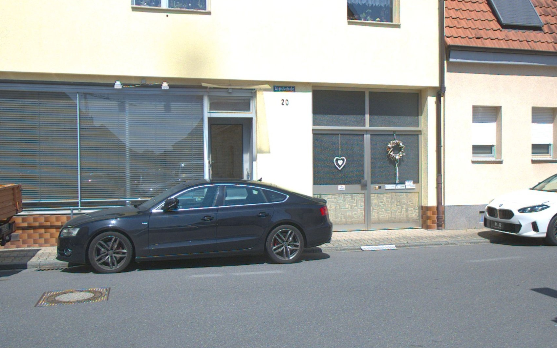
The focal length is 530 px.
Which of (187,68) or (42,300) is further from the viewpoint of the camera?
(187,68)

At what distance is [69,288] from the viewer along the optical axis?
23.1 feet

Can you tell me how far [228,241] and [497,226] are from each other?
621cm

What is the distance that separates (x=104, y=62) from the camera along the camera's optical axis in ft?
35.5

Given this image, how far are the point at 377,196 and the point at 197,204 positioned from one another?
4707 millimetres

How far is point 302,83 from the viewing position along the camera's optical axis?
11942 mm

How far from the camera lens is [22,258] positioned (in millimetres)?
9599

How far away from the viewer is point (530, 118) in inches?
523

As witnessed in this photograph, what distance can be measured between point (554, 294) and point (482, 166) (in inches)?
271

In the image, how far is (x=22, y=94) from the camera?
35.1 feet

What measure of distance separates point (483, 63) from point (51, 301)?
1078 cm

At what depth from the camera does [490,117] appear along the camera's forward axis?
13323 millimetres

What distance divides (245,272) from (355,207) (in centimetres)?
514

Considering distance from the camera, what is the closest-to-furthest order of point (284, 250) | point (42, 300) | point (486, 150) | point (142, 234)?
point (42, 300) < point (142, 234) < point (284, 250) < point (486, 150)

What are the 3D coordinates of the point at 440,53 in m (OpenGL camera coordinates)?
(3.87, 2.75, -12.60)

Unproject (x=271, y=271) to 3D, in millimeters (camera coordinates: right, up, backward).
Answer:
(-107, -1437, -8231)

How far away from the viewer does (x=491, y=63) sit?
12.8m

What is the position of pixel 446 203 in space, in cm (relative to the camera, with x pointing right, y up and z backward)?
(409, -68, -1277)

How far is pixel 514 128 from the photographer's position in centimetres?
1318

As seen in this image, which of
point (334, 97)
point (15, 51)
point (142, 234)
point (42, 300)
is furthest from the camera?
point (334, 97)

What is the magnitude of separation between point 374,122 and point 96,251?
23.7ft

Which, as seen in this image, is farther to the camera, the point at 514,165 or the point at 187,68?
the point at 514,165

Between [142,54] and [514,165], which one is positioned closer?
[142,54]
